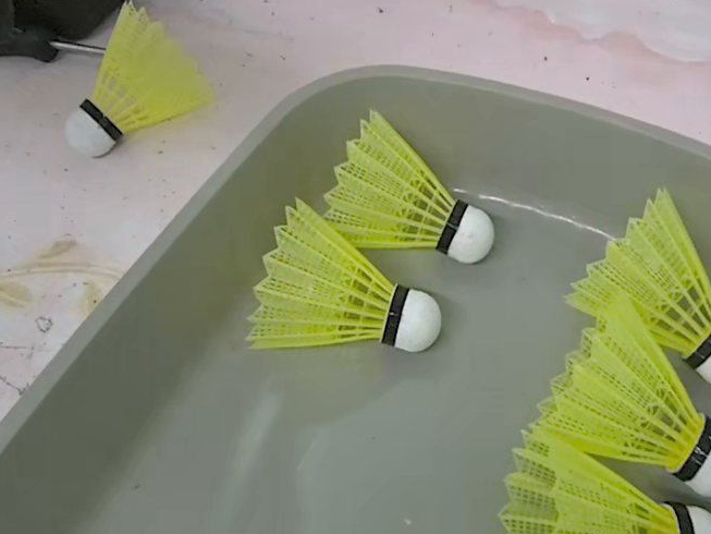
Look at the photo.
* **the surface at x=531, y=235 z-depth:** 14.3 in
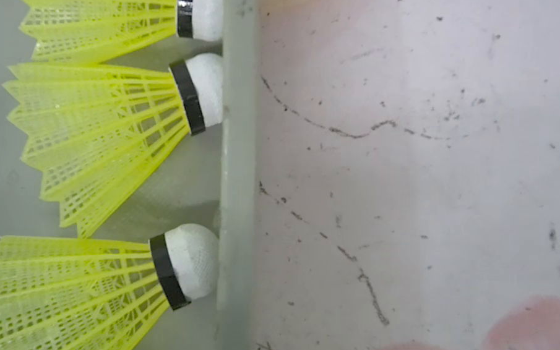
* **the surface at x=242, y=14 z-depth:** 4.4 in
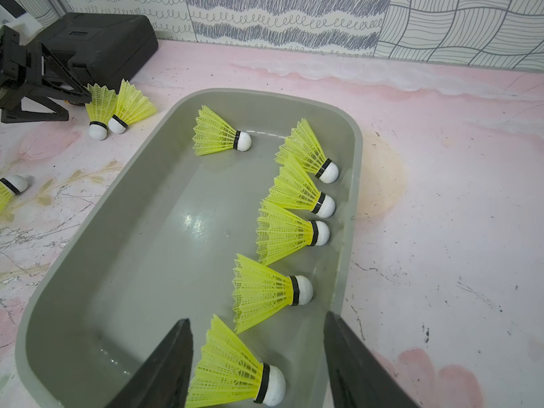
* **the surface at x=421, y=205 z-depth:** 11.5 in
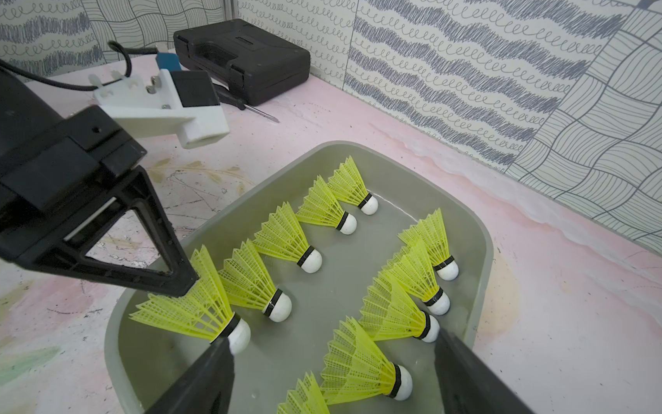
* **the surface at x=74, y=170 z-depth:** 4.5 in
